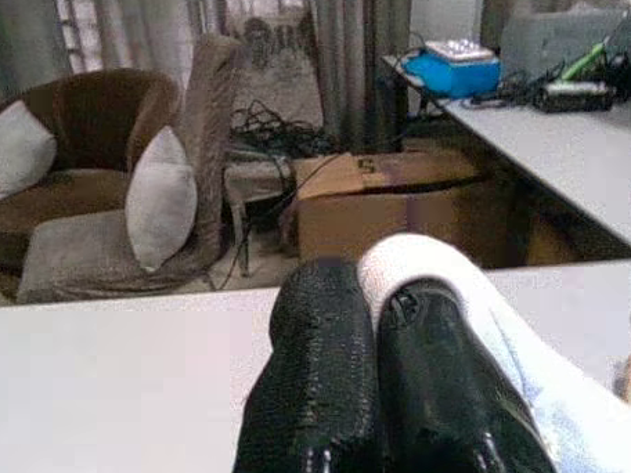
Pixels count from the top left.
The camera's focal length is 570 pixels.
1. From the camera's point of view, which is nearer: the spot at (338,331) or the spot at (504,94)?
The spot at (338,331).
2. Camera-to-spot at (533,105) range?
110.4 centimeters.
3. The spot at (54,255) is how far from the camera?
119.8 centimeters.
4. Which lies at the greater depth: the spot at (154,262) or the spot at (75,450)?
The spot at (154,262).
